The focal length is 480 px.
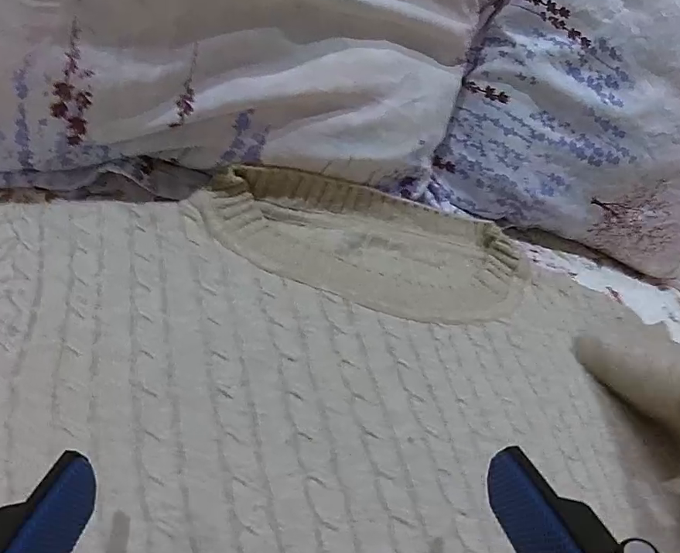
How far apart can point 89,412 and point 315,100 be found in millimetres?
187

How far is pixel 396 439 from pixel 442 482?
0.087 feet

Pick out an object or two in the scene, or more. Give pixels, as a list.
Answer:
- beige cable-knit sweater (218, 407)

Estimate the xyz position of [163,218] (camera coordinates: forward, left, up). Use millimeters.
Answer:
(235, 91, 31)

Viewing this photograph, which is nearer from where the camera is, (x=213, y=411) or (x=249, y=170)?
(x=213, y=411)

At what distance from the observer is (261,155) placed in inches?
9.87

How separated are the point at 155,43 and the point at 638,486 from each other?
1.134 ft

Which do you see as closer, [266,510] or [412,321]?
[266,510]

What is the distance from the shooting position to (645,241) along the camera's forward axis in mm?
423

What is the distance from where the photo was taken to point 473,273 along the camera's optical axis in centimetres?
31.3

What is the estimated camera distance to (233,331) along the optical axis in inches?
7.82

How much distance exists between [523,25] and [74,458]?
14.72 inches

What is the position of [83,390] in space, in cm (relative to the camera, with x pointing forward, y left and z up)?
(15.1, 9.3, -4.0)

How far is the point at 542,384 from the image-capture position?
0.824ft

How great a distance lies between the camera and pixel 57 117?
0.635 ft

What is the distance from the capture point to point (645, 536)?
19.0cm

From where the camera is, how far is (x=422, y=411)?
0.669ft

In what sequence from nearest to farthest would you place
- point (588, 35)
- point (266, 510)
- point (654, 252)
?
point (266, 510) < point (588, 35) < point (654, 252)
